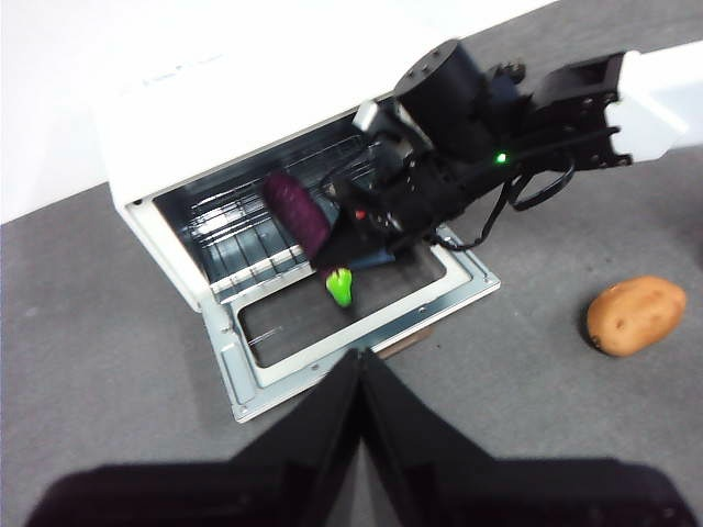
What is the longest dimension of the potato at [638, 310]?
0.092 metres
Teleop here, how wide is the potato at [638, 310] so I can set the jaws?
0.060 metres
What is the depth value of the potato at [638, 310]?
0.450 metres
